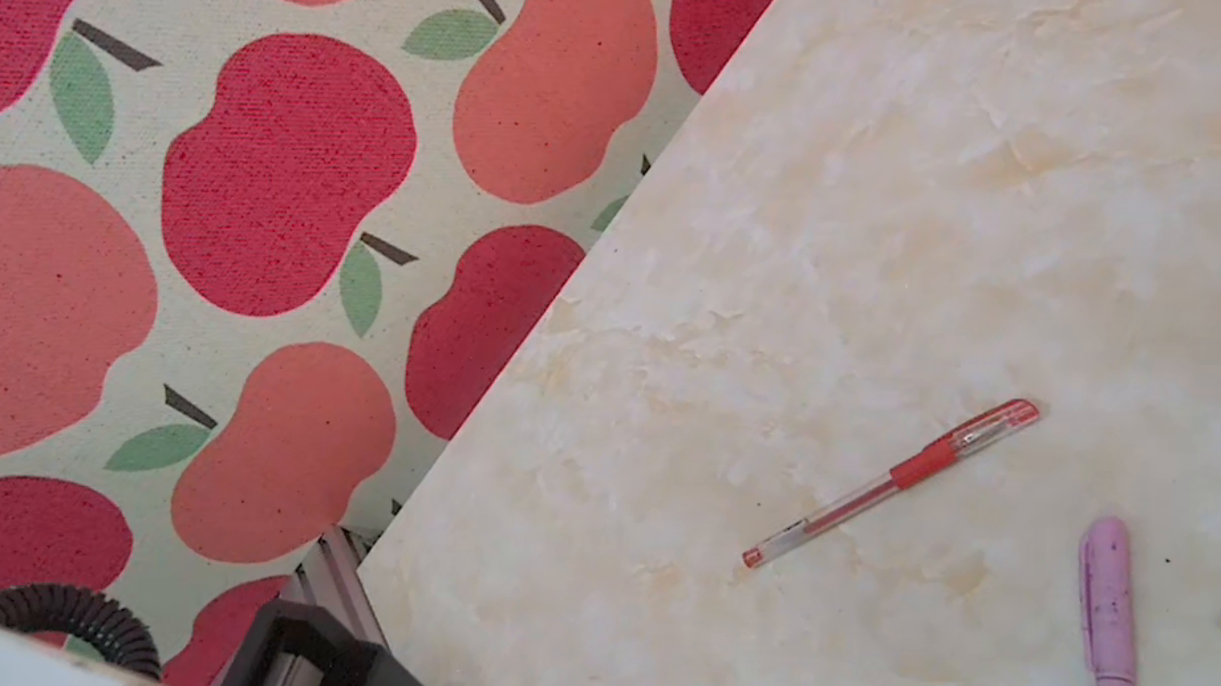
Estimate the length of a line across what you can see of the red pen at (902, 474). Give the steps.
Actual span ≈ 15.1 cm
Endpoints: (743, 559), (1034, 404)
Span in the image = sqrt((1034 - 743)^2 + (559 - 404)^2) = 330 px
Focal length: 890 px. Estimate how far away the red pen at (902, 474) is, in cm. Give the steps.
Depth = focal length * actual span / span in the image = 890 * 15.1 / 330 = 40.7 cm
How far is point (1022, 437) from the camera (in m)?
0.393
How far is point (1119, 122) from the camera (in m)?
0.430
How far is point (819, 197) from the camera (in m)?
0.536
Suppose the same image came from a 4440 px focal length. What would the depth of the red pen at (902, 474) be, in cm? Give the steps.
Depth = focal length * actual span / span in the image = 4440 * 15.1 / 330 = 203.2 cm
